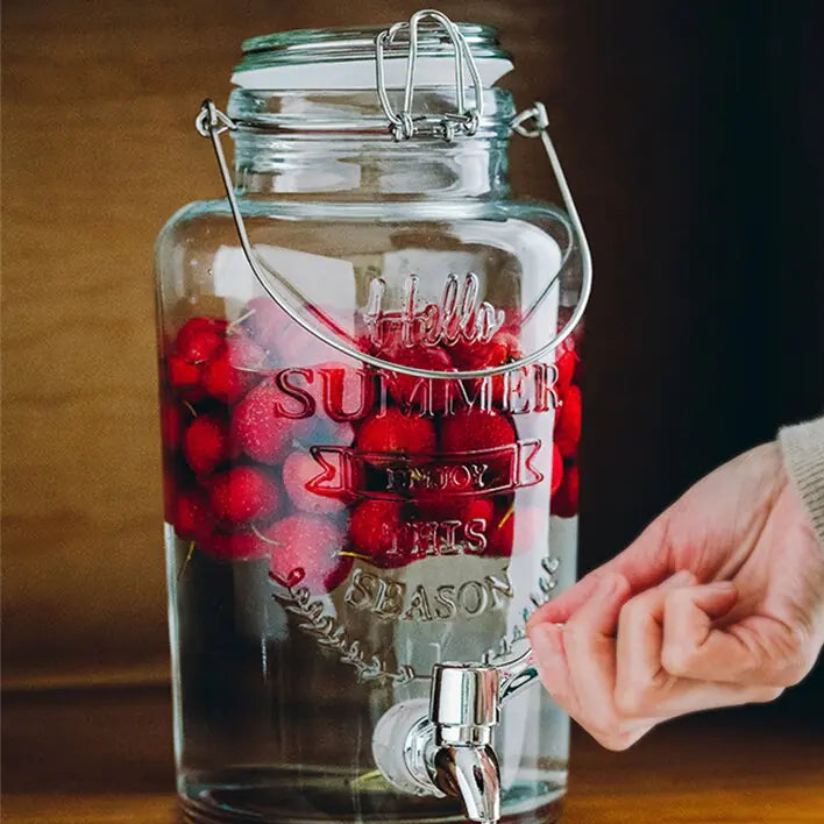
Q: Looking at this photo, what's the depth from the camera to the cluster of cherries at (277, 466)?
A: about 887 mm
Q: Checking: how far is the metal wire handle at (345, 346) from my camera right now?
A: about 864 mm
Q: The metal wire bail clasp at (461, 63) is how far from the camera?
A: about 886 mm
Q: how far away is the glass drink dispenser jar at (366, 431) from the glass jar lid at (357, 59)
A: about 132 mm
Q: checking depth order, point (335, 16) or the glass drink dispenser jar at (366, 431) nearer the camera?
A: the glass drink dispenser jar at (366, 431)
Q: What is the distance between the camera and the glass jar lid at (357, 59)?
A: about 893 mm
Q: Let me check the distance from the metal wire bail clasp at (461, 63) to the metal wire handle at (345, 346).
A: about 110 mm
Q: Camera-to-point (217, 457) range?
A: about 894 mm
